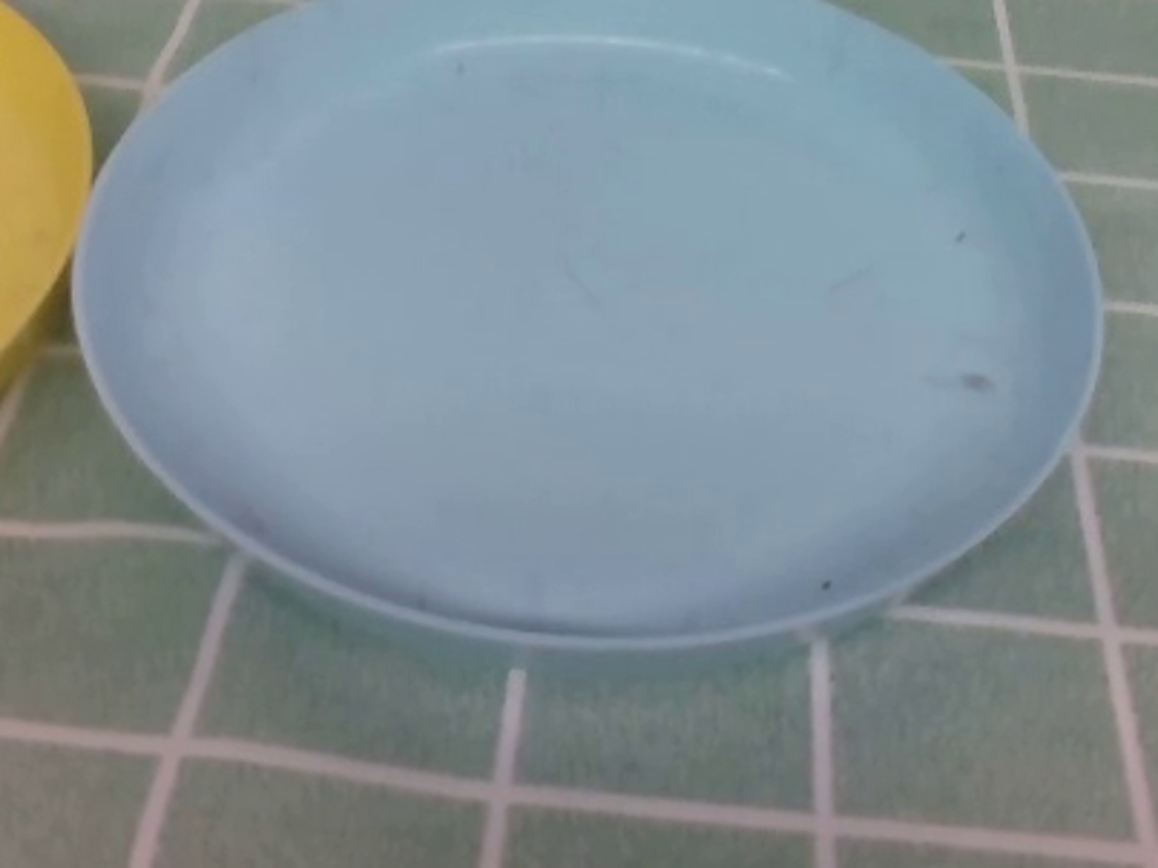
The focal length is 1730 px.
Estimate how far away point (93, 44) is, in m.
0.401
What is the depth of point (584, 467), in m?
0.307
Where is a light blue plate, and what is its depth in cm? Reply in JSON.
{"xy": [587, 288], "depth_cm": 34.2}
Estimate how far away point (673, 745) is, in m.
0.270
